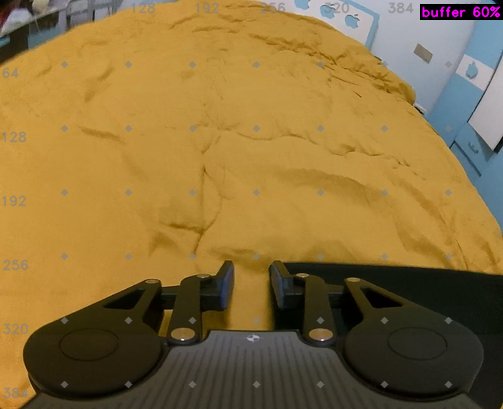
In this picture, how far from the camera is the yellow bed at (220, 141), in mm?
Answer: 264 mm
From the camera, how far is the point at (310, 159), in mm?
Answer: 272 mm
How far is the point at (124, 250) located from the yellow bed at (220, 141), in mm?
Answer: 166 mm
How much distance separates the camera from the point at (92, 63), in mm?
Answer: 378 mm
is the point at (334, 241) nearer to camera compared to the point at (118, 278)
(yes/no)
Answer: No
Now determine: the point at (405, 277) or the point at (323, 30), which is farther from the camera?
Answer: The point at (323, 30)
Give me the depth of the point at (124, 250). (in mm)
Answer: 155 mm
